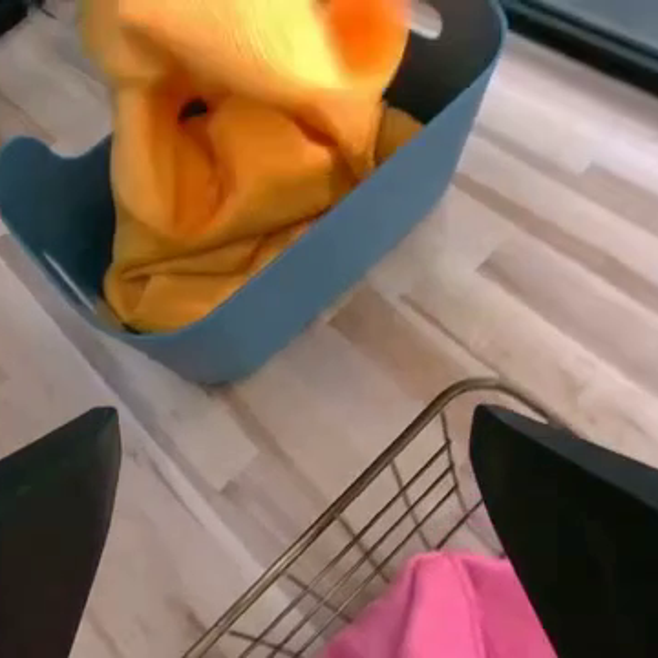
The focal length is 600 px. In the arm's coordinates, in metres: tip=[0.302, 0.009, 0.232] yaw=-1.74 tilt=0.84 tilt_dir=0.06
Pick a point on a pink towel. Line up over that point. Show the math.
Pink towel: at (452, 613)
Where the gripper would land: (378, 555)
Offset right in the picture ≈ 0.033 m
Offset up in the picture ≈ -0.029 m
Picture right, in the arm's axes = (cos(yaw), sin(yaw)) = (cos(-1.74), sin(-1.74)) = (-0.168, -0.986)
Picture up, in the arm's axes = (-sin(yaw), cos(yaw)) = (0.986, -0.168)
Move = offset right · picture right + offset up · picture up = 0.033 · (-0.168, -0.986) + (-0.029) · (0.986, -0.168) = (-0.034, -0.028) m
Target = tip + move = (0.302, 0.009) + (-0.034, -0.028) = (0.268, -0.019) m
Length of the move = √((-0.034)² + (-0.028)²) = 0.044 m
Already lined up (within 0.02 m)? 0.044 ≥ 0.02, so no
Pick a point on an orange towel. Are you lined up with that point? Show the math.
Orange towel: at (258, 127)
Where the gripper would land: (378, 555)
Offset right in the picture ≈ -0.038 m
Offset up in the picture ≈ 0.206 m
Picture right, in the arm's axes = (cos(yaw), sin(yaw)) = (cos(-1.74), sin(-1.74)) = (-0.168, -0.986)
Picture up, in the arm's axes = (-sin(yaw), cos(yaw)) = (0.986, -0.168)
Move = offset right · picture right + offset up · picture up = -0.038 · (-0.168, -0.986) + 0.206 · (0.986, -0.168) = (0.209, 0.003) m
Target = tip + move = (0.302, 0.009) + (0.209, 0.003) = (0.511, 0.012) m
Length of the move = √(0.209² + 0.003²) = 0.209 m
Lined up (within 0.02 m)? 0.209 ≥ 0.02, so no
